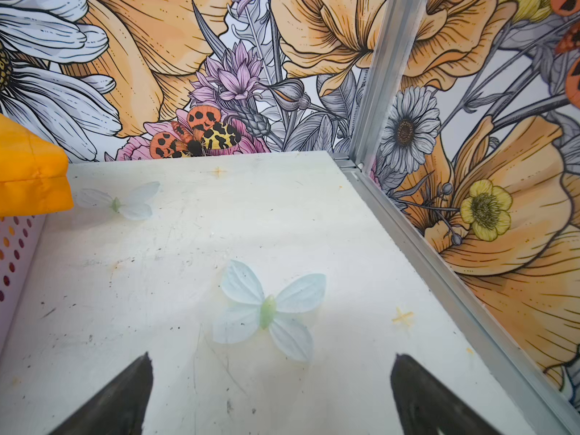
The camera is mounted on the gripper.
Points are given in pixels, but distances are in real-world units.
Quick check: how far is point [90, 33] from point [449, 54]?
It comes to 45.1 cm.
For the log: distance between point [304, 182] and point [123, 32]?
Just about 29.8 cm.
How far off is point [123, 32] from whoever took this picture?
I'd estimate 30.9 cm.
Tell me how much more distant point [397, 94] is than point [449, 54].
9.0 cm behind.
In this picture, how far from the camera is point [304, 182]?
About 36.7 cm.
